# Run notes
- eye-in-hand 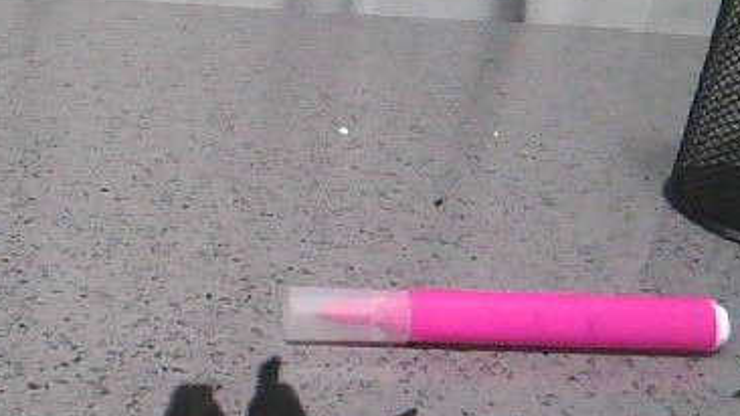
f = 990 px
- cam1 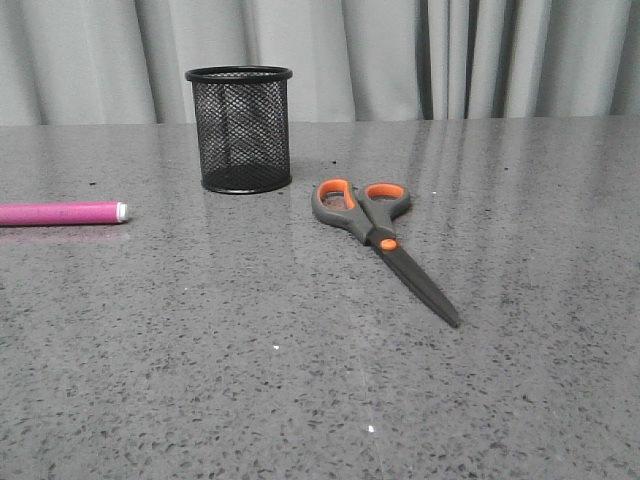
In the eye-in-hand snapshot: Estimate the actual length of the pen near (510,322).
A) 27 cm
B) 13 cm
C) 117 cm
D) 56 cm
B) 13 cm

